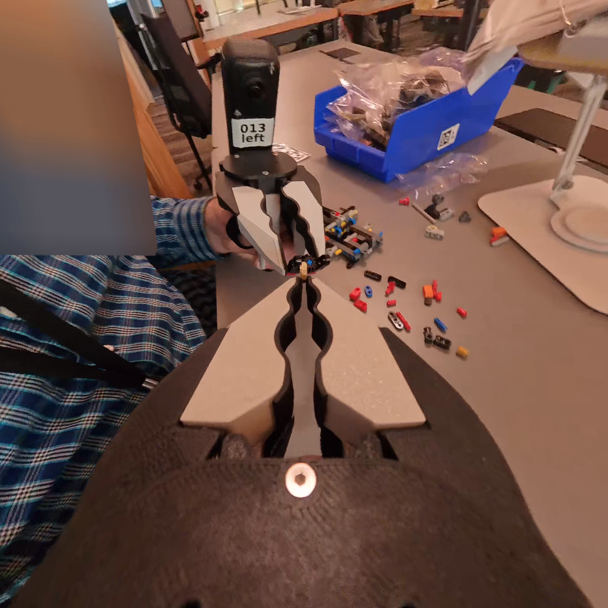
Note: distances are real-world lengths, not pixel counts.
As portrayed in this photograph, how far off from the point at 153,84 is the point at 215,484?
664.4 cm

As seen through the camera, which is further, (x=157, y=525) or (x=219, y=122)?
(x=219, y=122)

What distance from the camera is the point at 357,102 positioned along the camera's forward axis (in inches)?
17.87

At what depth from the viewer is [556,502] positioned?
17.2cm

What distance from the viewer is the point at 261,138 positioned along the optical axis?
0.26 meters

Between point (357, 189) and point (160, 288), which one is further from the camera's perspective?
point (357, 189)

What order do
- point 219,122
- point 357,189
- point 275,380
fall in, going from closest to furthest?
point 275,380 < point 357,189 < point 219,122

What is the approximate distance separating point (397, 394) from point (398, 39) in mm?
6276

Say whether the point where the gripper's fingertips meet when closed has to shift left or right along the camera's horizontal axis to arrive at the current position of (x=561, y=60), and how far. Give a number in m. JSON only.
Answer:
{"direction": "right", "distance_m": 0.239}

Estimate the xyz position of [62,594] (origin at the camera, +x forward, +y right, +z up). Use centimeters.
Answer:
(3.7, -3.5, -4.2)

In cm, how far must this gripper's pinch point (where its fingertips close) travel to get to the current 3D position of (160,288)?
23.2

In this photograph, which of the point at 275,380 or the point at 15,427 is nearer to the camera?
the point at 275,380

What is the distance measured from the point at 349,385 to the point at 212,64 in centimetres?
215.1

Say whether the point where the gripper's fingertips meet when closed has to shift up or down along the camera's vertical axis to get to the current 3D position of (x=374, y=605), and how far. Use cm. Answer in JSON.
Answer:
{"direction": "down", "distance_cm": 5.8}

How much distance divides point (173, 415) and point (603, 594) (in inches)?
10.27

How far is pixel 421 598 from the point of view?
37 mm

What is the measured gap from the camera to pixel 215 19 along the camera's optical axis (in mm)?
4582

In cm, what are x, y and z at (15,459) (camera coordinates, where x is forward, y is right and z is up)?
(16.0, -18.0, -9.8)

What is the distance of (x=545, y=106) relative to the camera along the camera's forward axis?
52.6 cm

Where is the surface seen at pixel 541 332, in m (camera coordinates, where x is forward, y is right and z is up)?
(0.245, 0.227, -0.027)

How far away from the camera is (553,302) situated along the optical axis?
261mm

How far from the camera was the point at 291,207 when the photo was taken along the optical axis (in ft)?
0.75

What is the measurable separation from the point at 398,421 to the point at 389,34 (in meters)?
4.80

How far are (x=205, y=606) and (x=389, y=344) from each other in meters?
0.07

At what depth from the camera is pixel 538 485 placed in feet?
0.59

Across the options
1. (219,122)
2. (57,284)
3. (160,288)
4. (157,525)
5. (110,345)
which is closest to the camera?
(157,525)

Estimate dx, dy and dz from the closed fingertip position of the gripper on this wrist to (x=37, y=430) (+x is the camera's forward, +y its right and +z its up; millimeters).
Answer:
(19, -179, -100)
